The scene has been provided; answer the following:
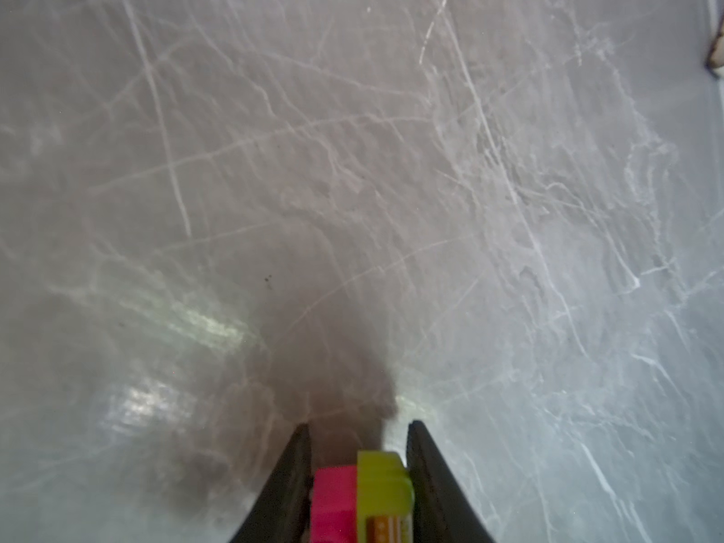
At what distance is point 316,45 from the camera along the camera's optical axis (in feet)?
0.294

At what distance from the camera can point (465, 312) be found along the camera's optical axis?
0.358 feet

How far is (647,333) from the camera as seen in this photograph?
0.131 metres

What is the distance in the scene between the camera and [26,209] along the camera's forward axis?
76mm

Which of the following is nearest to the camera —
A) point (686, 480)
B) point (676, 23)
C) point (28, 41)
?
point (28, 41)

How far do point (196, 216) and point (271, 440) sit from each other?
6.6cm

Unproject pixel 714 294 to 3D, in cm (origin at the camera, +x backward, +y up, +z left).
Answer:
(-13.9, -1.0, -16.0)

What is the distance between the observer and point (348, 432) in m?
0.101

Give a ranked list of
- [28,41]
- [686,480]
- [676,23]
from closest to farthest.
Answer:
[28,41], [676,23], [686,480]

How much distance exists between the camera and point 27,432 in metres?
0.080

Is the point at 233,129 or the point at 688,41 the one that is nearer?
the point at 233,129

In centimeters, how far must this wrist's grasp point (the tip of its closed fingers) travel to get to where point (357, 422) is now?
0.7

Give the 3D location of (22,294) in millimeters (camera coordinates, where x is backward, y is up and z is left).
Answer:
(-78, -6, 87)

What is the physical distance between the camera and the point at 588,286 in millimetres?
122

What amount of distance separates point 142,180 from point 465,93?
0.336 feet

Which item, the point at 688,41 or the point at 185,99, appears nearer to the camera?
the point at 185,99

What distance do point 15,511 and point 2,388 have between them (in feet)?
0.103

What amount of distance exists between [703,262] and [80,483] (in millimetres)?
242

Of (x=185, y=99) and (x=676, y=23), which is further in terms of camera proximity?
(x=676, y=23)

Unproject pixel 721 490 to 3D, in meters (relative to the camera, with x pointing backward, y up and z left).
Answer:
(-0.151, -0.099, -0.174)

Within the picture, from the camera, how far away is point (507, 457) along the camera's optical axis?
11.9cm

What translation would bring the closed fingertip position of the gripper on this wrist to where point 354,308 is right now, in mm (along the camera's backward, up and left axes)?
(-4, 38, 1)

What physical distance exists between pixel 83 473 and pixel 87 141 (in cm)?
8.4

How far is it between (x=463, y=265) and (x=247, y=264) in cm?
7.1

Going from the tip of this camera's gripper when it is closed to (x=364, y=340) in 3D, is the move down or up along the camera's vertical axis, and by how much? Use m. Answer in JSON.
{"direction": "up", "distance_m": 0.028}

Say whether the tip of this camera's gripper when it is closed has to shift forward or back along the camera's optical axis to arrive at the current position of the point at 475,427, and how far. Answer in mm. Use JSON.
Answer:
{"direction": "forward", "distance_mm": 19}

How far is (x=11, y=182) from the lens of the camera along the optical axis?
0.075m
